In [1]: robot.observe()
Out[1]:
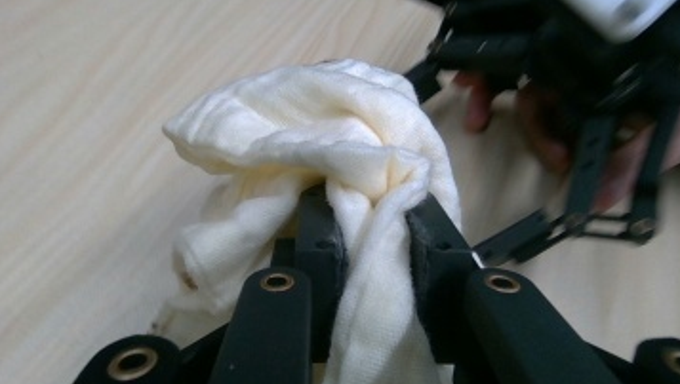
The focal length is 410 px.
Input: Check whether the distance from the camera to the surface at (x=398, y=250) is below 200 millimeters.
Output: Yes
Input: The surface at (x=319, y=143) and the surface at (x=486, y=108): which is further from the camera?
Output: The surface at (x=486, y=108)
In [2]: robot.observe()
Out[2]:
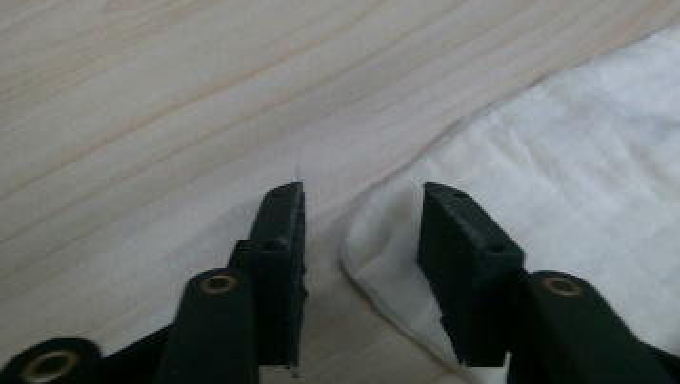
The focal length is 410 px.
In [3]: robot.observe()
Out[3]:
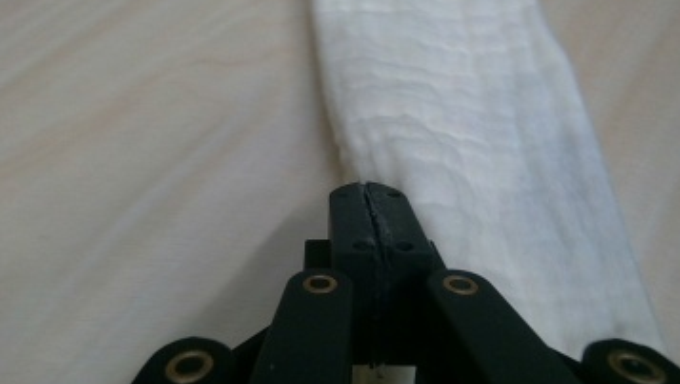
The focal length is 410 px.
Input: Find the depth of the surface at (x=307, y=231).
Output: 118 millimeters
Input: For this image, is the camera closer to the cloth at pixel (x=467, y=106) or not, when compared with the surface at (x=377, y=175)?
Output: No
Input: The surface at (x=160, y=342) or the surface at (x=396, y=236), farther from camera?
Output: The surface at (x=160, y=342)
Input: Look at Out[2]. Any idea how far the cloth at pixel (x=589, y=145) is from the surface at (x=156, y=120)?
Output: 132 millimeters
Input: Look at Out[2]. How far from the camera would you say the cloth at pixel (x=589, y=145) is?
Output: 125 millimeters
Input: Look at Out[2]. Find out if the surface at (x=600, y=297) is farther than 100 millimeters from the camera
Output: No
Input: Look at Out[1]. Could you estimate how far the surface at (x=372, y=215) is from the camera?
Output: 95 millimeters
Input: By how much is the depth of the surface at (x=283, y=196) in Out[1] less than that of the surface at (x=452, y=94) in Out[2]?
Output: 30 millimeters
